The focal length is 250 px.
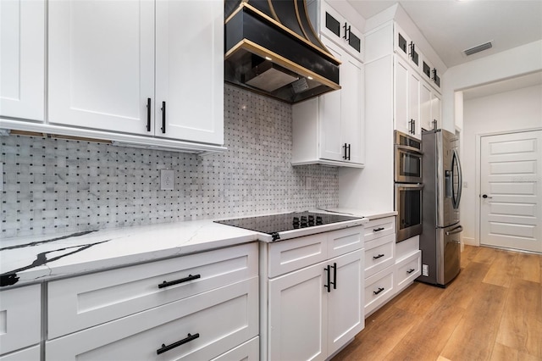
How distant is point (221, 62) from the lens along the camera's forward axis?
1407mm

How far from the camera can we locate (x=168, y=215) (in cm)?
152

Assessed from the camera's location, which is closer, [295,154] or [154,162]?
[154,162]

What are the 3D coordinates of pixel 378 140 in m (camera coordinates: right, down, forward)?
(1.12, -0.42, 2.55)

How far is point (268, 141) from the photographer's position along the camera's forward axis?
209cm

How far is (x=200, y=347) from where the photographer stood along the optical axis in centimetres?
101

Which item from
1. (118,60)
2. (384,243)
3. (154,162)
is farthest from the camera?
(384,243)

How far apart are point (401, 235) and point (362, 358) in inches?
50.0

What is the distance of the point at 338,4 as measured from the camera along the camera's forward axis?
88.5 inches

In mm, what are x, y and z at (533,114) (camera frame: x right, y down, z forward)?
(4378, -1093, 4082)

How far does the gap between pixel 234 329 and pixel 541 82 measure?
19.2 ft

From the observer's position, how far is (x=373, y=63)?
8.46ft

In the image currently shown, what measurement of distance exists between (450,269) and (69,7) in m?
3.82

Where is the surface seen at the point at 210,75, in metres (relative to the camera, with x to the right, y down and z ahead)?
(-0.34, -0.58, 1.37)

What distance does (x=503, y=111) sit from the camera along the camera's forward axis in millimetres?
4387

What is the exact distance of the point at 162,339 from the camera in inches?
36.2

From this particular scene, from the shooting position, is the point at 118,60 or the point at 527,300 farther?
the point at 527,300

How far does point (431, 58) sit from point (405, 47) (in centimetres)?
97

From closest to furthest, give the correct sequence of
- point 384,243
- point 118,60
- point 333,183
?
point 118,60 < point 384,243 < point 333,183

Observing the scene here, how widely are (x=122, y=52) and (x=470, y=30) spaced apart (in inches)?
143

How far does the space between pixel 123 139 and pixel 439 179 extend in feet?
9.90

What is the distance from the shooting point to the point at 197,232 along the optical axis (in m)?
1.22

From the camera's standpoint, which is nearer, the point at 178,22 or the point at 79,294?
the point at 79,294
